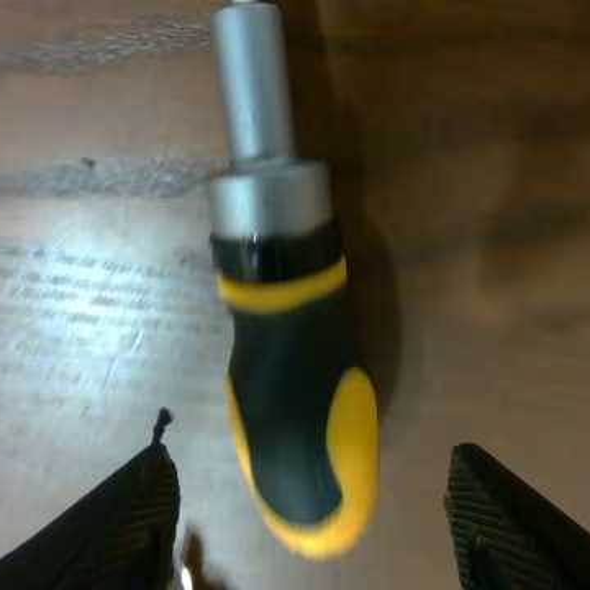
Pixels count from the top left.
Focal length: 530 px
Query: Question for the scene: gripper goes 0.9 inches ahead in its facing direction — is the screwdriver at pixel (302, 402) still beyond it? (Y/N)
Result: N
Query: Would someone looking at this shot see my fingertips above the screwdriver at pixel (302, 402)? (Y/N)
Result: N
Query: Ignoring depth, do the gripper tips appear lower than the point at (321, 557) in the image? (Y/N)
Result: N
